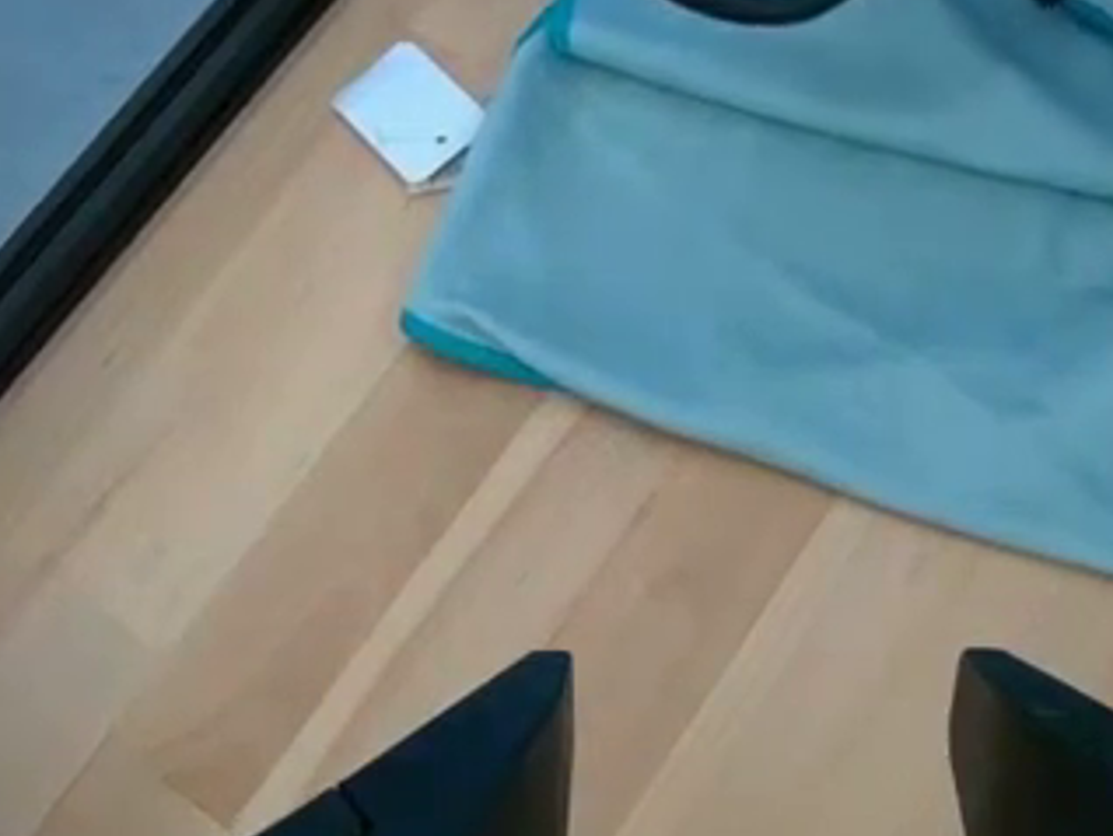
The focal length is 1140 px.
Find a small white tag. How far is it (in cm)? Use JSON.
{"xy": [404, 106], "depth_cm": 37.7}
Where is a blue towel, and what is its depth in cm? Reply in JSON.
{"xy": [995, 271], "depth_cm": 35.8}
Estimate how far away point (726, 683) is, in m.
0.331
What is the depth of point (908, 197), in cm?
36.5
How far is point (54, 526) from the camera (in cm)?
34.9
